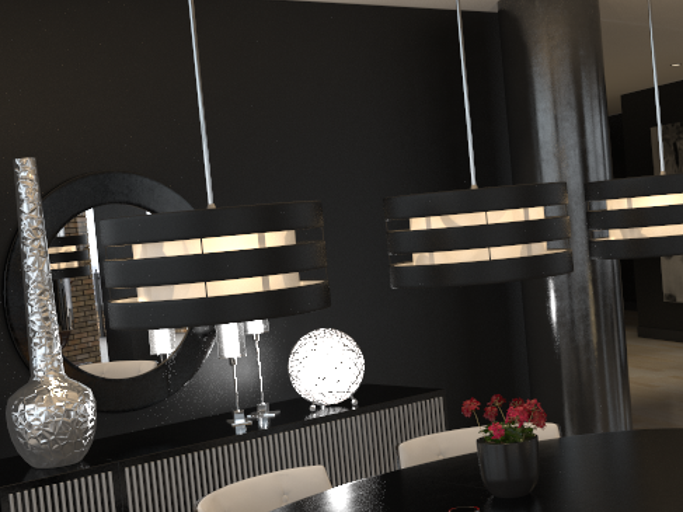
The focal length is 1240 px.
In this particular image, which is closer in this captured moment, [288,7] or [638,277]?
[288,7]

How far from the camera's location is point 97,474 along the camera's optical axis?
4.81m

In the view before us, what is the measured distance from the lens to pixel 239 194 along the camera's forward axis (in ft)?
19.6

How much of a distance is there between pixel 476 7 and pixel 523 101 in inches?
26.7

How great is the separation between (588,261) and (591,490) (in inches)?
122

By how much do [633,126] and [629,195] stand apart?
32.6 feet

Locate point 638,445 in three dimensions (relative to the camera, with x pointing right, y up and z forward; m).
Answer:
(1.01, -0.65, 4.16)

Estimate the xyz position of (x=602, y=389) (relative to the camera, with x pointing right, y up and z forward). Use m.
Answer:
(1.40, -0.72, 6.58)

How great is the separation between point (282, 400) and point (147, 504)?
1276 mm

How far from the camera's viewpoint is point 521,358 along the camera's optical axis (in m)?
7.15

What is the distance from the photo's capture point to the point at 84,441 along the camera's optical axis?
4.89 meters

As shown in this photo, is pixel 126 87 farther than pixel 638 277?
No

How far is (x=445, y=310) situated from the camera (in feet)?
22.3

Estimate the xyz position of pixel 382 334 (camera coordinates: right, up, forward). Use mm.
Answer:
(216, -414, 6506)

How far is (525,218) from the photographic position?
3.44 metres

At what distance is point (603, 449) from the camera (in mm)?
4148

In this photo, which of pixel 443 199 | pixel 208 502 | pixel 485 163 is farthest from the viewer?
pixel 485 163

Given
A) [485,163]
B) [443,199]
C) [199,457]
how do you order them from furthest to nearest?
[485,163] → [199,457] → [443,199]

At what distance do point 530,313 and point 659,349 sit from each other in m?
6.26

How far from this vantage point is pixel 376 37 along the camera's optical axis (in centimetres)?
655

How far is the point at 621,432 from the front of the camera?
441 cm

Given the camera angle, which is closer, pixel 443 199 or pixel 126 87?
pixel 443 199

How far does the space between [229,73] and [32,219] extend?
4.79 feet
